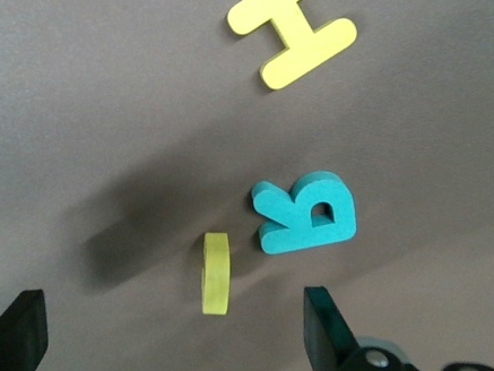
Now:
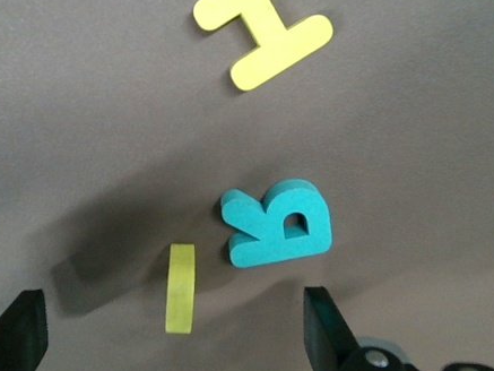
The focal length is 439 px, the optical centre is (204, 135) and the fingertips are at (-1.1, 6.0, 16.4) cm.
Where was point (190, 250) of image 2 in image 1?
[224, 238]
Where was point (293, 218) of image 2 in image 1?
[320, 208]
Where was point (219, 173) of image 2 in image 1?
[250, 166]
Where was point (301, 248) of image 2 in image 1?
[327, 235]
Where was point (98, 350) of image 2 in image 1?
[133, 328]
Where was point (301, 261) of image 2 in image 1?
[327, 248]
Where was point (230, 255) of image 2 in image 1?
[260, 242]
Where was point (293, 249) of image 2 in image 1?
[320, 236]
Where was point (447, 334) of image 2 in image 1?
[456, 319]
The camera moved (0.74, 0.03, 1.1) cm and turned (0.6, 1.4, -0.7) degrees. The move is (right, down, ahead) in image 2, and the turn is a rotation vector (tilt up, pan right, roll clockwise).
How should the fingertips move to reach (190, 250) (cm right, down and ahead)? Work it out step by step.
Same point in image 1: (224, 238)
Lens distortion: small
Corrected for the turn = (224, 238) rotated by (-0.6, -1.4, 0.7) degrees = (212, 243)
Parallax in x = 212 - 190 = 22 px
Pixels from centre = 212 - 204 = 8 px
Depth = (focal length * move right - pixels from centre * move ahead) / parallax = (439 * 0.74 - 8 * 1.1) / 22 = (324.86 - 8.8) / 22 = 316.06 / 22 = 14.4 cm
Right of the camera = (x - centre x) * depth / focal length = (190 - 204) * 14.4 / 439 = -0.5 cm
Down from the camera = (y - centre y) * depth / focal length = (250 - 135) * 14.4 / 439 = 3.8 cm
From the fingertips = (right, down, depth) - fingertips = (-0.5, 3.8, 14.4) - (-1.1, 6.0, 16.4) = (0.6, -2.2, -2.0) cm
Between the fingers? no
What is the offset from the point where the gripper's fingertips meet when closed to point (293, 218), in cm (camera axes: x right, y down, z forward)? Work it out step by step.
Same point in image 1: (320, 208)
Lens distortion: small
Corrected for the turn = (320, 208) rotated by (-0.6, -1.4, 0.7) degrees = (308, 214)
Parallax in x = 308 - 293 = 15 px
Pixels from centre = 308 - 204 = 104 px
Depth = (focal length * move right - pixels from centre * move ahead) / parallax = (439 * 0.74 - 104 * 1.1) / 15 = (324.86 - 114.4) / 15 = 210.46 / 15 = 14.0 cm
Right of the camera = (x - centre x) * depth / focal length = (293 - 204) * 14.0 / 439 = 2.8 cm
Down from the camera = (y - centre y) * depth / focal length = (218 - 135) * 14.0 / 439 = 2.6 cm
From the fingertips = (right, down, depth) - fingertips = (2.8, 2.6, 14.0) - (-1.1, 6.0, 16.4) = (3.9, -3.4, -2.4) cm
Between the fingers? no
